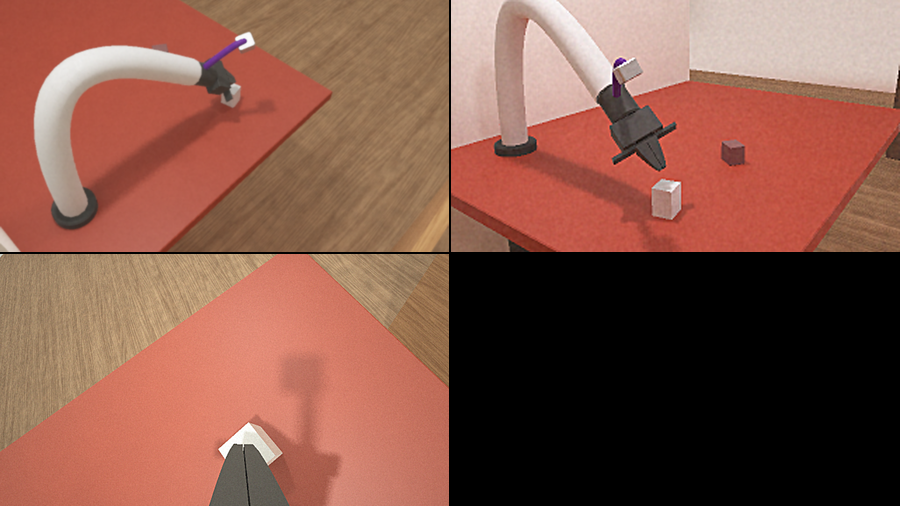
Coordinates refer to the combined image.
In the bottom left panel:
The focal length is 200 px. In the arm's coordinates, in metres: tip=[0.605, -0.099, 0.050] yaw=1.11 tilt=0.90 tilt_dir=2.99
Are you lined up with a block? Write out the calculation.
Block: at (255, 439)
Spot straight below the gripper: (254, 446)
Error right in the picture ≈ 0.000 m
Error up in the picture ≈ 0.006 m
Picture right, in the arm's axes = (cos(yaw), sin(yaw)) = (cos(1.11), sin(1.11)) = (0.445, 0.896)
Picture up, in the arm's axes = (-sin(yaw), cos(yaw)) = (-0.896, 0.445)
Move = error right * picture right + error up * picture up = 0.000 * (0.445, 0.896) + 0.006 * (-0.896, 0.445) = (-0.005, 0.003) m
New position = tip + move = (0.605, -0.099) + (-0.005, 0.003) = (0.600, -0.096) m
Length of the move = sqrt((-0.005)^2 + 0.003^2) = 0.006 m
Lined up (within 0.02 m)? 0.006 < 0.02, so yes
